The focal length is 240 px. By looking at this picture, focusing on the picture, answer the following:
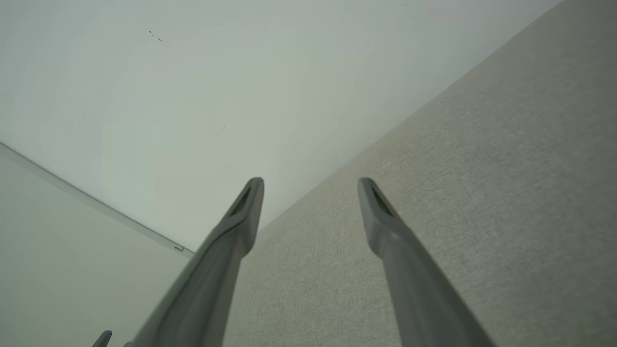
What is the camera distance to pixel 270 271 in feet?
1.400

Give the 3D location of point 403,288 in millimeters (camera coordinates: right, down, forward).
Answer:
(26, 32, 63)

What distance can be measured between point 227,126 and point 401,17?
508 millimetres

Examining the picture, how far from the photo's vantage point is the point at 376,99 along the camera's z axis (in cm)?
58.4

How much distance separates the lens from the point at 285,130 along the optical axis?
666mm

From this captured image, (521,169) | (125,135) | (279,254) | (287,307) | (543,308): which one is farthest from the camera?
(125,135)

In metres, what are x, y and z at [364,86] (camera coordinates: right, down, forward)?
(0.140, -0.204, 0.570)

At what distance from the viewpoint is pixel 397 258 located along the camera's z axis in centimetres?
7.0

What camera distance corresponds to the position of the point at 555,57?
0.800ft

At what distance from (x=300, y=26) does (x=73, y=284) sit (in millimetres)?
1072

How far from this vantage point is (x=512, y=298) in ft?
0.494

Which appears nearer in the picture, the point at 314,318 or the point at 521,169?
the point at 521,169

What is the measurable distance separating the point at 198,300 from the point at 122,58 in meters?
0.791

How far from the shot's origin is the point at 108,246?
884 mm

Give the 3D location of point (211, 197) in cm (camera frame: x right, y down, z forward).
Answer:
(-34.8, 9.9, 86.1)

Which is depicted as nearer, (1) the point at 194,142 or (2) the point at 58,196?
(1) the point at 194,142

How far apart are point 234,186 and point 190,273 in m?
0.778

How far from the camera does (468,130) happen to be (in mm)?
274

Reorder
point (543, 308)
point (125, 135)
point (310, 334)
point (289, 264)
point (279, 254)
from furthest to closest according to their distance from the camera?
point (125, 135) → point (279, 254) → point (289, 264) → point (310, 334) → point (543, 308)

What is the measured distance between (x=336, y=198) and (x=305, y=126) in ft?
0.977

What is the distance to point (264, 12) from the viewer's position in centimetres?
51.1

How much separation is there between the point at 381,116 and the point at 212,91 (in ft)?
1.484

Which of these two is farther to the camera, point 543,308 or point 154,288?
point 154,288
